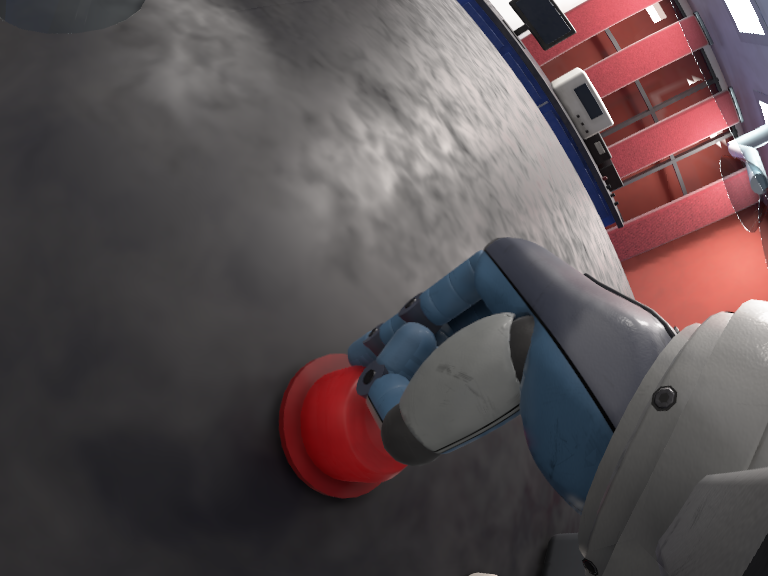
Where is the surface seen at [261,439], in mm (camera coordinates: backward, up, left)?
(-135, -61, 49)

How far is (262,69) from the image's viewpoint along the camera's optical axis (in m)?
0.21

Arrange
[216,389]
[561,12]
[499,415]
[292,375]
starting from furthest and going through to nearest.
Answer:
1. [561,12]
2. [292,375]
3. [216,389]
4. [499,415]

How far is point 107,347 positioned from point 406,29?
21.39 inches

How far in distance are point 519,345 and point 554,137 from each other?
135.8 cm

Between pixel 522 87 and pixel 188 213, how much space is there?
4.302 ft

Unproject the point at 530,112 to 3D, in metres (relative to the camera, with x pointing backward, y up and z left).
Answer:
(-0.964, 0.526, -0.439)

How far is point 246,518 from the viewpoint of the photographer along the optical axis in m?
0.12

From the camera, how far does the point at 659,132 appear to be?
3360mm

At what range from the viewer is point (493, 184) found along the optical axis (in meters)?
0.43

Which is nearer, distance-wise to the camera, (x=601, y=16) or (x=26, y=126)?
(x=26, y=126)

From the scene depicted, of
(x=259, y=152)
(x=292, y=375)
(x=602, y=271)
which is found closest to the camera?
(x=292, y=375)

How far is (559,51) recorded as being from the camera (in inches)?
131.17

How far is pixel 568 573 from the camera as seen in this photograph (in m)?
0.21

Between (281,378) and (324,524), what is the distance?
0.225ft

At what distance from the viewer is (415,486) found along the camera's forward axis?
0.597 feet

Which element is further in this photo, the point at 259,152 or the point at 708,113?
the point at 708,113

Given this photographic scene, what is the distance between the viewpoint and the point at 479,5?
2223mm

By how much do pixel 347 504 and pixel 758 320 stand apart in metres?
0.17

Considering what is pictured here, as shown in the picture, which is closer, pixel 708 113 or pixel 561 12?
pixel 561 12

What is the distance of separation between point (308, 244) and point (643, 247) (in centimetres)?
560.0

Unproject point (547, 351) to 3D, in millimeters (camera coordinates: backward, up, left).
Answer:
(-66, -12, -32)

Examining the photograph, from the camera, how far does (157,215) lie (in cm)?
13.3
